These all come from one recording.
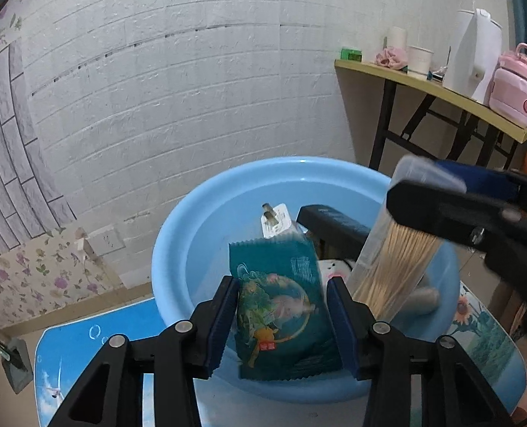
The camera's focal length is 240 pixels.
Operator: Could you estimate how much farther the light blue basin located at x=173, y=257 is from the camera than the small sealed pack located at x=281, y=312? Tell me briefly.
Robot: Looks like 7.2cm.
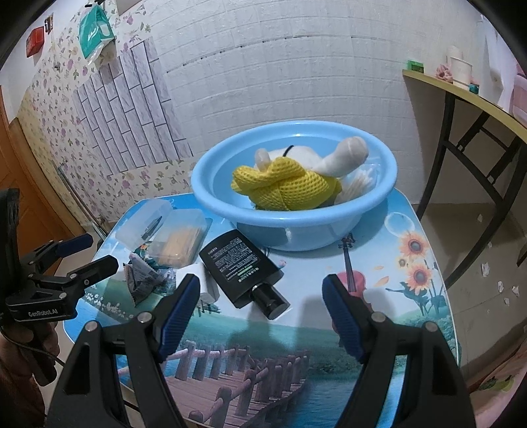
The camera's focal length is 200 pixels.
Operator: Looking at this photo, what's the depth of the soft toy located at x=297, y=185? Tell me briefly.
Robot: It's about 15.0cm away.
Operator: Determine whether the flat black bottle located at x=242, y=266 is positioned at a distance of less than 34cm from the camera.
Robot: yes
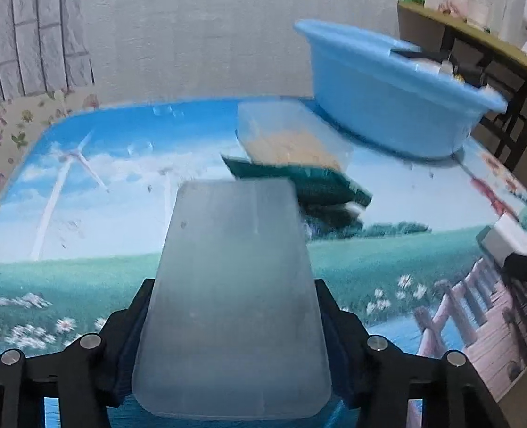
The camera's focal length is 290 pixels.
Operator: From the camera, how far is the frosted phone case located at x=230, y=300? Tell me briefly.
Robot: 9.7cm, roughly.
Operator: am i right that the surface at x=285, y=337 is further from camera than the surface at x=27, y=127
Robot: no
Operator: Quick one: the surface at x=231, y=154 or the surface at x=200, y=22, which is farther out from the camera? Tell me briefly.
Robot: The surface at x=200, y=22 is deeper.
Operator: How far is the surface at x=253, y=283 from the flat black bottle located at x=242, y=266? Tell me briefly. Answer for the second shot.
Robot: Roughly 2.5cm.
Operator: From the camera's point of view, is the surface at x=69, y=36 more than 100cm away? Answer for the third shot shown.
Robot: no
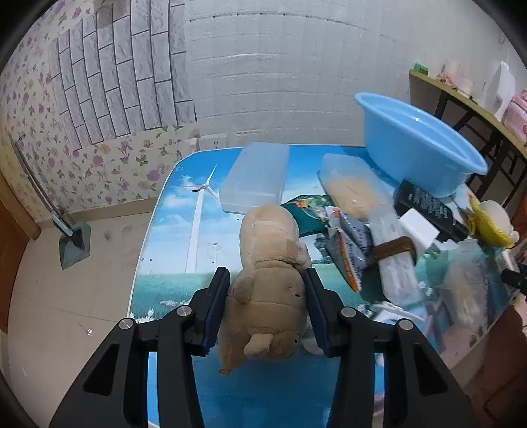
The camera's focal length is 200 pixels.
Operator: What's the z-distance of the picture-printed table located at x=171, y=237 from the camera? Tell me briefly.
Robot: Estimated at 19.0cm.
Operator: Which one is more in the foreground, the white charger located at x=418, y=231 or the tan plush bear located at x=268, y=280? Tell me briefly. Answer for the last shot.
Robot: The tan plush bear is closer to the camera.
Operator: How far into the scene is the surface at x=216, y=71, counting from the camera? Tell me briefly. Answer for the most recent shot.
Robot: 53.0cm, roughly.
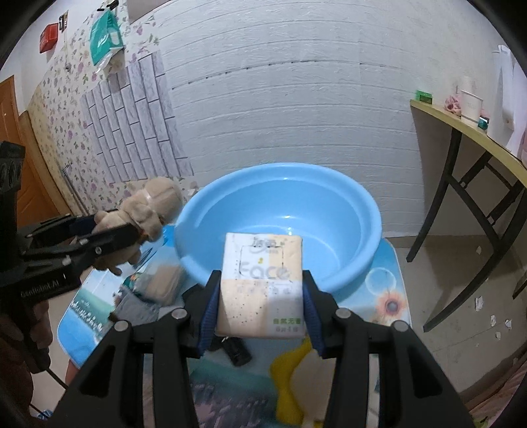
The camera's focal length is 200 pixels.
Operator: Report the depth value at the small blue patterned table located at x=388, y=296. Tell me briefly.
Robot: I'd estimate 21.6cm.
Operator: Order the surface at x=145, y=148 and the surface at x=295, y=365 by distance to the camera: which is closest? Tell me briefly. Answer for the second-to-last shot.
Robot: the surface at x=295, y=365
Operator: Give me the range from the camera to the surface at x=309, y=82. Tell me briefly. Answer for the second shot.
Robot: The camera is 55.4cm from the surface at x=309, y=82.
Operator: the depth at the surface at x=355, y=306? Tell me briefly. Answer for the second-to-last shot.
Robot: Its depth is about 14.0cm.
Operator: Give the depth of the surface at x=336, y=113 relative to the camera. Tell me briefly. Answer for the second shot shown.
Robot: Maybe 61.9cm.
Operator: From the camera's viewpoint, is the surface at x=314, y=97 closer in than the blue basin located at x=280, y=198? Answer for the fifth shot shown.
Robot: no
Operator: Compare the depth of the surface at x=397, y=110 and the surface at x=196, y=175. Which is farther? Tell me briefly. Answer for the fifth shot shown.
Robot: The surface at x=196, y=175 is further.
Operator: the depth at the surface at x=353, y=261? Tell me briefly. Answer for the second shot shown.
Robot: The surface at x=353, y=261 sits about 21.4cm away.
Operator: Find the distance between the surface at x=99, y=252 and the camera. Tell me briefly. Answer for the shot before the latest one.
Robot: Around 78.6cm.
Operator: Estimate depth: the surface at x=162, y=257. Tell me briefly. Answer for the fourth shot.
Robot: The camera is 17.4cm from the surface at x=162, y=257.
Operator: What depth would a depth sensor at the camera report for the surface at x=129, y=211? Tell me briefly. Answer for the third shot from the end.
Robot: Maybe 16.8cm.
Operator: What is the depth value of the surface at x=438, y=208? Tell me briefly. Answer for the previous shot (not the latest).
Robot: Depth: 18.5cm.
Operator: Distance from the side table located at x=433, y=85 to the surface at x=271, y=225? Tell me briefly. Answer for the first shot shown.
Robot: That's roughly 48.9cm.
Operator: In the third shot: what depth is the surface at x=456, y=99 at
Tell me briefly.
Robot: Around 18.4cm.
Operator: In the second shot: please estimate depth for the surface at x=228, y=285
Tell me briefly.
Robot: 19.8cm.
